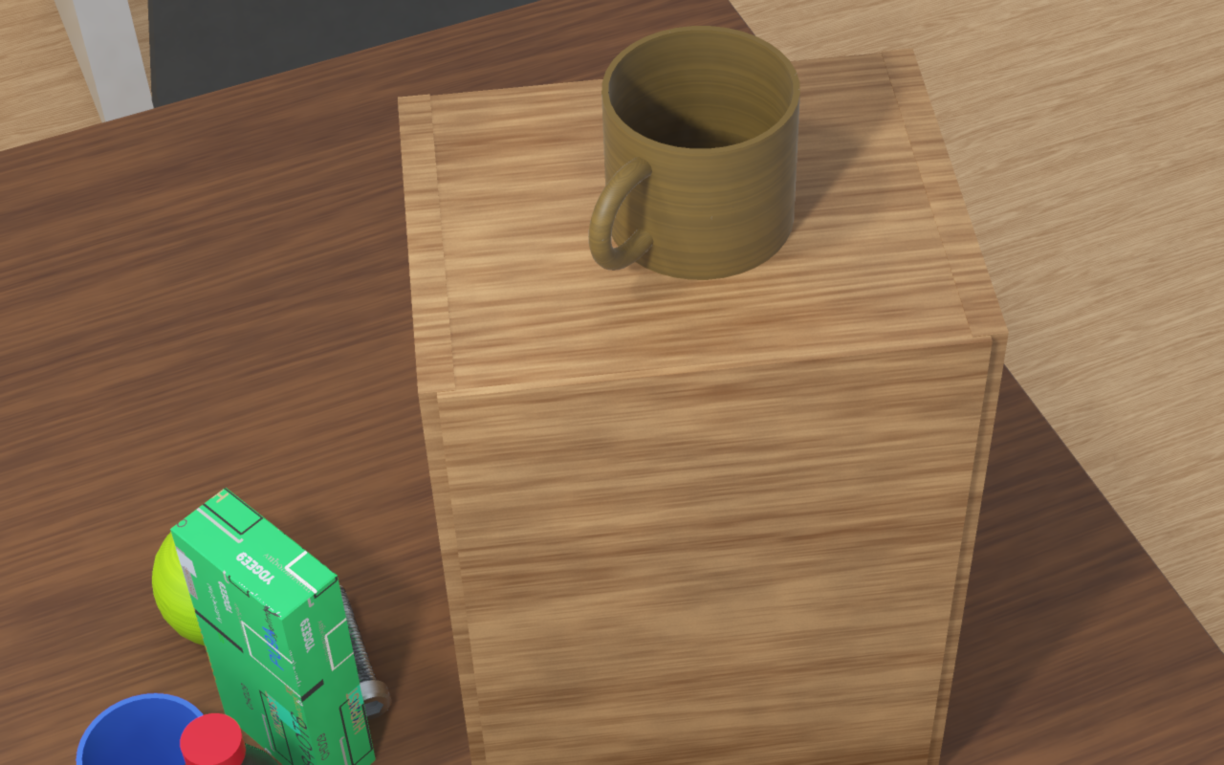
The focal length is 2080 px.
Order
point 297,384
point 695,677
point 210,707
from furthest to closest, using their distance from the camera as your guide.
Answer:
point 297,384, point 210,707, point 695,677

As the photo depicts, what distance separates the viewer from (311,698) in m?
1.114

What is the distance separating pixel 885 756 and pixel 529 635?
243mm

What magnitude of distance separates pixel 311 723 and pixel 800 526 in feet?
1.007

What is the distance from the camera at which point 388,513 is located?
1.326 m

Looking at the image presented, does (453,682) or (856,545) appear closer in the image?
(856,545)

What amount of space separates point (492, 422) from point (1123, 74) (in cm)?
202.5

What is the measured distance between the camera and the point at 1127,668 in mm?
1231

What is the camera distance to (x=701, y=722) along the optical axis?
3.647 feet

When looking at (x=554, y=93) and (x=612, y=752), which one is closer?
(x=554, y=93)

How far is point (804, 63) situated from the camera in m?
1.047

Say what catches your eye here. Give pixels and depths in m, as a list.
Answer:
- mug [689, 188]: 0.905 m

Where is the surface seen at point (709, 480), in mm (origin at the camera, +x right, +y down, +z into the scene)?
(45, 45, 963)

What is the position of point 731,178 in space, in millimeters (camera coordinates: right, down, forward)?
(52, -88, 902)

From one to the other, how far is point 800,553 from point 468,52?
2.436ft

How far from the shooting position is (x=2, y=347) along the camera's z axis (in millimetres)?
1435

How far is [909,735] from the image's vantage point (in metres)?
1.145

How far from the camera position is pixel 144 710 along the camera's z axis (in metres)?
1.145
